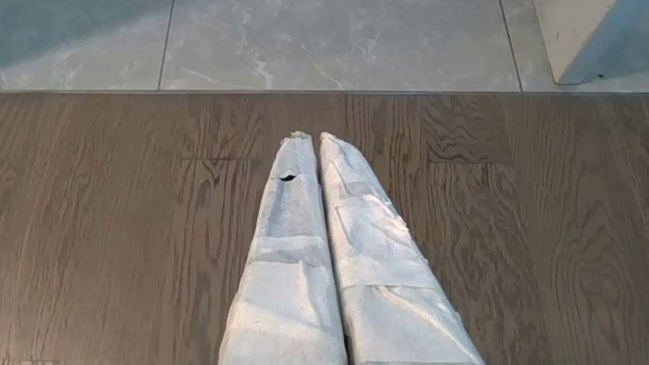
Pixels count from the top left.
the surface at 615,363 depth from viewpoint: 72.7 cm
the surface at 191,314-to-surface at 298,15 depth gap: 27.1 cm
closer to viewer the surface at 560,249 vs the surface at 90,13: the surface at 560,249
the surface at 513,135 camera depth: 88.3 cm
